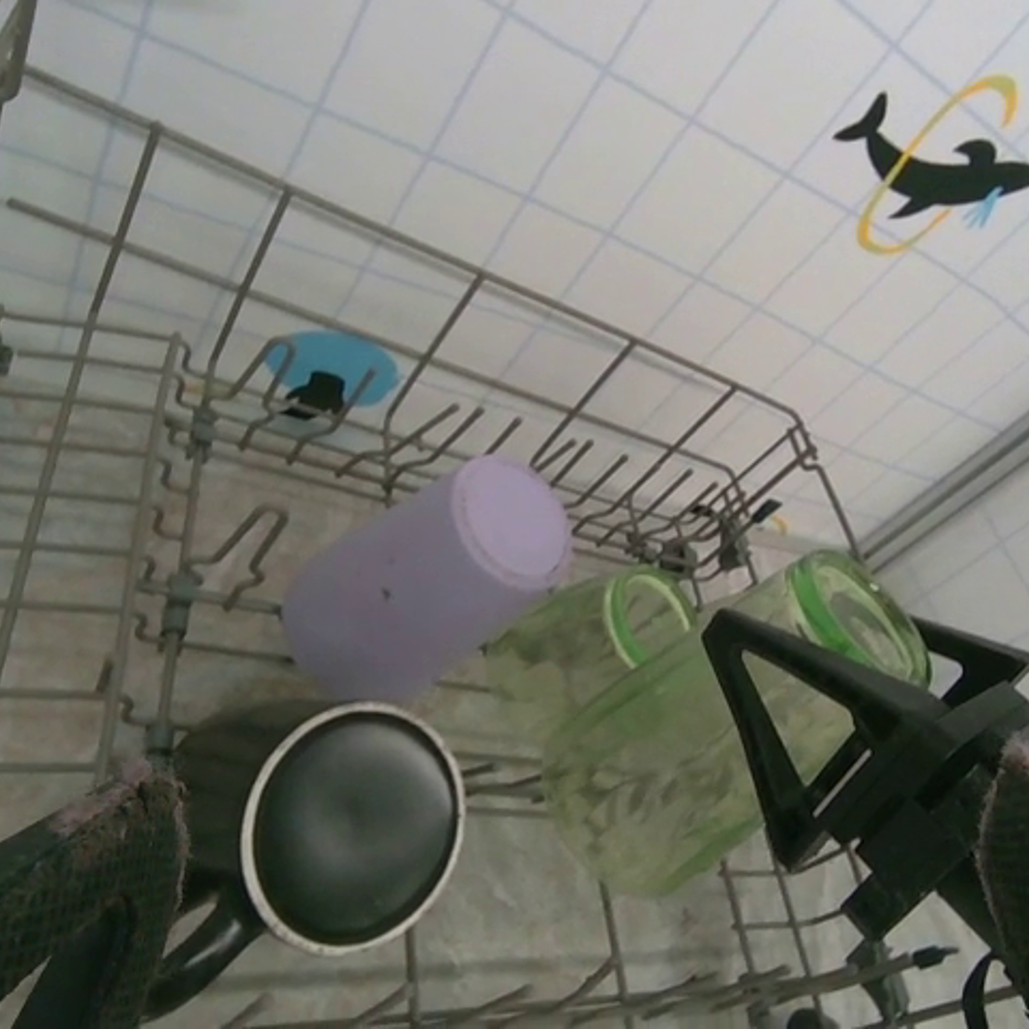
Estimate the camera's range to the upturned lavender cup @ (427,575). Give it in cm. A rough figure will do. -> Approximately 33 centimetres.
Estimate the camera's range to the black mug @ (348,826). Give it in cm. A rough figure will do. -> Approximately 27 centimetres.
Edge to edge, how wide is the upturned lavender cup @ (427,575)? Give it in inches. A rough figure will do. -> About 3 inches across.
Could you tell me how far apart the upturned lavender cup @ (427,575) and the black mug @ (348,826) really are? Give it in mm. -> About 99 millimetres apart.
